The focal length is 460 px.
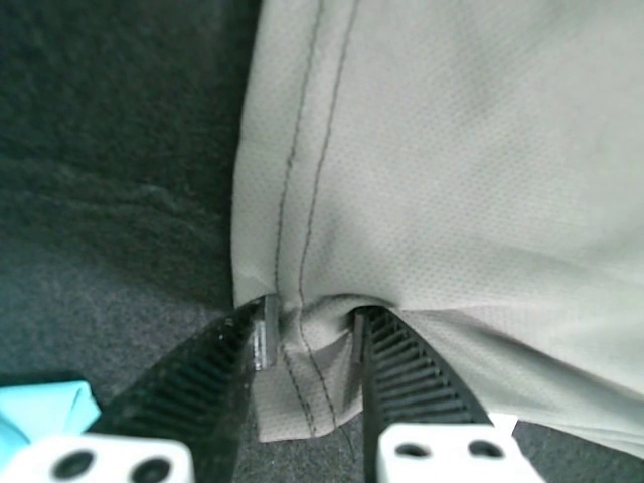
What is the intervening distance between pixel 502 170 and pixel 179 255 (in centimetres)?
9.8

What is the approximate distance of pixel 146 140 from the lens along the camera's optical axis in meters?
0.13

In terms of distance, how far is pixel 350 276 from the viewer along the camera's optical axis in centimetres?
13.0

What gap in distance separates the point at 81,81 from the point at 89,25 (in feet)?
0.05

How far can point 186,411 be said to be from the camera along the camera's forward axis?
0.09 m

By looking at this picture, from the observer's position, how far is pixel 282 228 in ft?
0.42

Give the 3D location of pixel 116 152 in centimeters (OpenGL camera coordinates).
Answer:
(-5.5, 2.3, -12.9)

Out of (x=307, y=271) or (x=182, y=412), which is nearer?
(x=182, y=412)

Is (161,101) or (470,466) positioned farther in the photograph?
(161,101)

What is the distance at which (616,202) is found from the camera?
0.443 ft

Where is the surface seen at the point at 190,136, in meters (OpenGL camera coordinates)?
(-0.034, 0.028, -0.128)

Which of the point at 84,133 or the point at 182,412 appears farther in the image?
the point at 84,133

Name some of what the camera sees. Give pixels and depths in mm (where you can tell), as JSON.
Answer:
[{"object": "teal shirt", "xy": [40, 397]}, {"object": "grey shirt", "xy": [454, 181], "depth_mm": 127}]

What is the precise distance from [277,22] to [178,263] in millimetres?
76

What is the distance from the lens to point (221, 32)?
0.12 metres

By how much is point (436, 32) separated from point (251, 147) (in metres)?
0.06

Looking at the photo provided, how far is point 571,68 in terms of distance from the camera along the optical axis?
12.3 cm

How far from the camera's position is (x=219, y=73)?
0.400 feet
